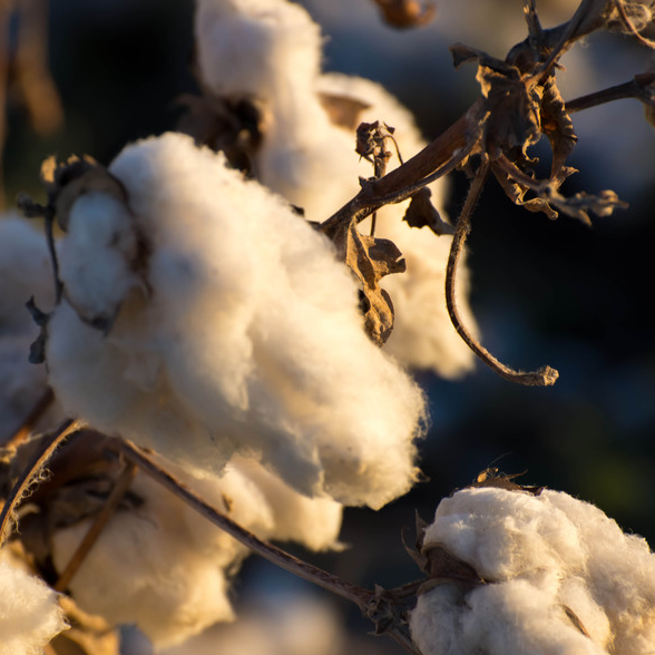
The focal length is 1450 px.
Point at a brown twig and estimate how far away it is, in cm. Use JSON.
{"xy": [450, 293], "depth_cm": 32.5}
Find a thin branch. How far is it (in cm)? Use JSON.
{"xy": [246, 535], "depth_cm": 33.5}
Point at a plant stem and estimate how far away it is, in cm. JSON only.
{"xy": [20, 494], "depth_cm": 32.6}
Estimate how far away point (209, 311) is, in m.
0.281
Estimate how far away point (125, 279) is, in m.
0.279
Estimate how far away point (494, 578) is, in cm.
30.4
